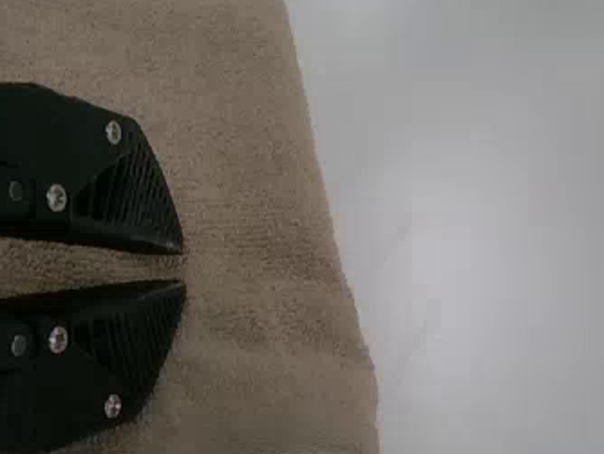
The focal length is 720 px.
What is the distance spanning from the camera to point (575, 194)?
37.4 centimetres

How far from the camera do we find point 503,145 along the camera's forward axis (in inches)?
14.67

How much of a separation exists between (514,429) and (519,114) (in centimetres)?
20.4

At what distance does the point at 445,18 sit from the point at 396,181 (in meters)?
0.158

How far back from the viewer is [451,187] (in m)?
0.332

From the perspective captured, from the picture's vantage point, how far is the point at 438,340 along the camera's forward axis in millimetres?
272

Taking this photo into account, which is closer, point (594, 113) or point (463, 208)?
point (463, 208)

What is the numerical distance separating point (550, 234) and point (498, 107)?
0.087 metres

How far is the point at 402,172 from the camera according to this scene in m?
0.323

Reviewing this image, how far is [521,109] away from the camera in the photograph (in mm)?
402

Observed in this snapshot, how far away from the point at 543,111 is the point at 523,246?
0.123 metres

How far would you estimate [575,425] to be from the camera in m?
0.273

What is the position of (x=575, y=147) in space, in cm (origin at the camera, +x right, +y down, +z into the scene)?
(16.1, -4.8, 40.4)

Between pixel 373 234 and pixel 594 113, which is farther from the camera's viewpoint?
pixel 594 113

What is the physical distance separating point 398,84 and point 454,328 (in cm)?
14.2

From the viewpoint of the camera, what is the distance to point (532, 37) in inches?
18.32

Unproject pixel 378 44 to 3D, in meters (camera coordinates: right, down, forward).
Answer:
(0.041, -0.096, 0.378)

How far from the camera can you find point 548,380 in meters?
0.282

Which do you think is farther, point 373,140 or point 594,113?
point 594,113

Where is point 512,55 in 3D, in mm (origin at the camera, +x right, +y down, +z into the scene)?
(131, -108, 437)

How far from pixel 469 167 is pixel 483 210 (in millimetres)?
28
